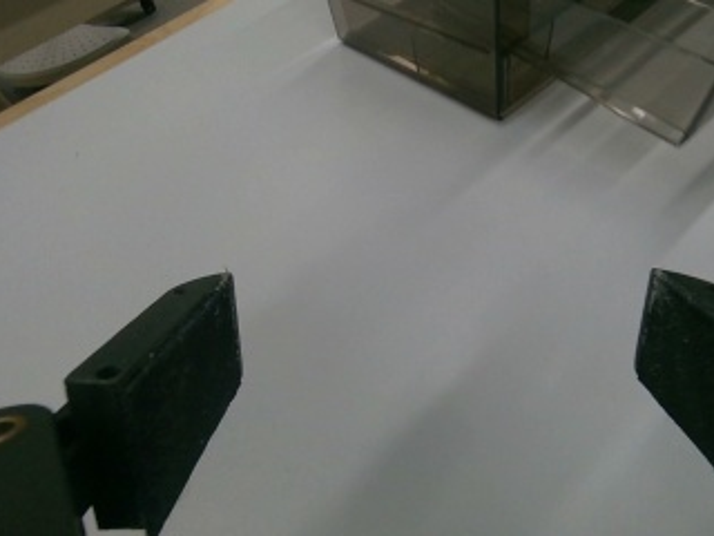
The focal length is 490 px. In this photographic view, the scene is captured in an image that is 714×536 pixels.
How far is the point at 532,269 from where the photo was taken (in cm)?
17.9

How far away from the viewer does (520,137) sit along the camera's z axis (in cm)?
22.1

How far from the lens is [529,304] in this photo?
0.562 feet

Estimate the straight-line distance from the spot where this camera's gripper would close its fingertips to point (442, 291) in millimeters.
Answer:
72

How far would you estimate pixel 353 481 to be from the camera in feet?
0.497

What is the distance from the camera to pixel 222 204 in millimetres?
242

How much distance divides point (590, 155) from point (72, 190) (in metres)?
0.269

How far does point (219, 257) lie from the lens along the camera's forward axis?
0.724 feet

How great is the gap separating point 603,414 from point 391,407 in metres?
0.067

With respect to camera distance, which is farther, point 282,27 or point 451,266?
point 282,27

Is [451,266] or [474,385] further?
[451,266]

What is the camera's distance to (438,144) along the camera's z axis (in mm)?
231

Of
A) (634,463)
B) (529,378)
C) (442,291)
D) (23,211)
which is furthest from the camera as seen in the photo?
(23,211)

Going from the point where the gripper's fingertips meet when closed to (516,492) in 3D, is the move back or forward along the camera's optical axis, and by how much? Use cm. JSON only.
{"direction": "forward", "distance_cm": 2.5}

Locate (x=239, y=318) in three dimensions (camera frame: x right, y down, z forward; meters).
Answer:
(-0.047, 0.020, 0.199)

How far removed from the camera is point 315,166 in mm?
241

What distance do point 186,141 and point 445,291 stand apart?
0.181 meters

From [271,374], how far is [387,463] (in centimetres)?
5.5

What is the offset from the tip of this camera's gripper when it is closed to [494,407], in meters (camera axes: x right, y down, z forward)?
(0.027, 0.038, 0.041)

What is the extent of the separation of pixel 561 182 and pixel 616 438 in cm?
10.7

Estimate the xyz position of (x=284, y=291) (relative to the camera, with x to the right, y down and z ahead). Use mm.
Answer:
(-29, 10, 202)

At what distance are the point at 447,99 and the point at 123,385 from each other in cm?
22.4

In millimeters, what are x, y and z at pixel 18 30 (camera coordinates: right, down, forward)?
(-759, -536, 1135)

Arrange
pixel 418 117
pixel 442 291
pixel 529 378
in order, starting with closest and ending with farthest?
pixel 529 378 → pixel 442 291 → pixel 418 117

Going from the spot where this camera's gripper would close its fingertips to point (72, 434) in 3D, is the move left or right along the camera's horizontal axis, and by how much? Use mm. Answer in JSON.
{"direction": "left", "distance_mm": 55}

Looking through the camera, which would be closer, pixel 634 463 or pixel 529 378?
pixel 634 463

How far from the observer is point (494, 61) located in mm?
203
